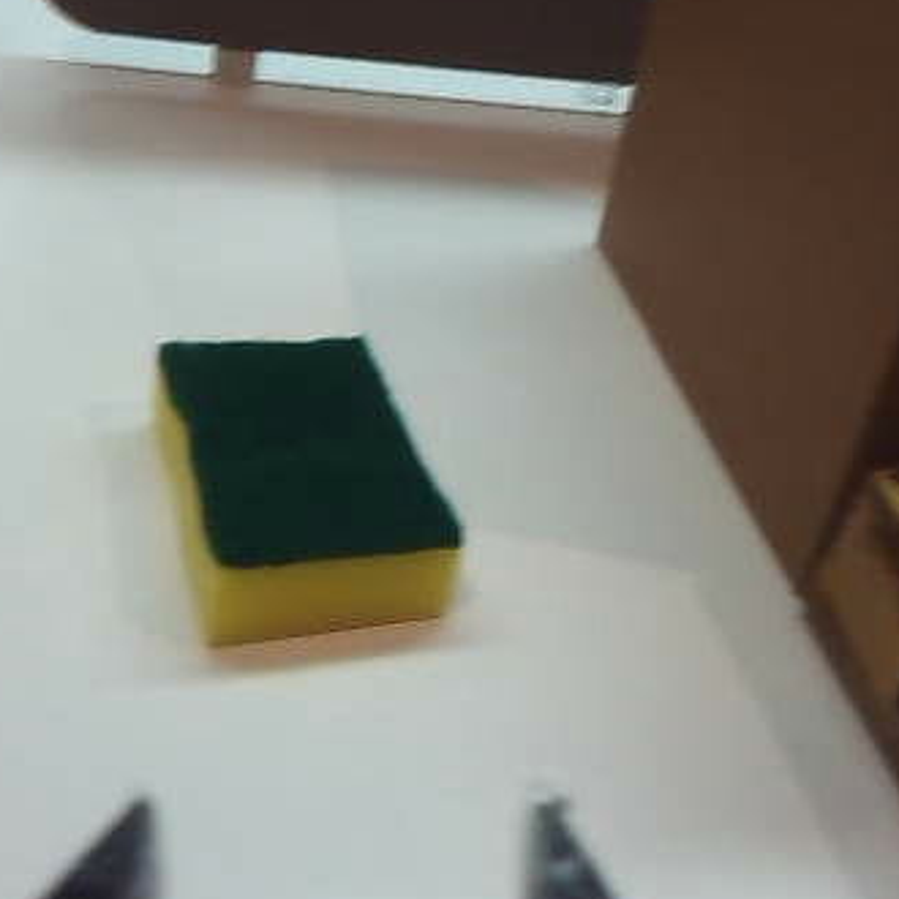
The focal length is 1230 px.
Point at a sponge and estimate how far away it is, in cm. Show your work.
Pixel: (320, 527)
Endpoints: (178, 497), (421, 463)
Apparent size = sqrt((421 - 178)^2 + (497 - 463)^2) = 245 px
Actual size ≈ 7.0 cm
Distance from the camera = focal length * actual size / apparent size = 1230 * 7.0 / 245 = 35.1 cm
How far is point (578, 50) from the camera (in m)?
0.679
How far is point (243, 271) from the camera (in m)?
0.498
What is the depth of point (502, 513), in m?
0.396
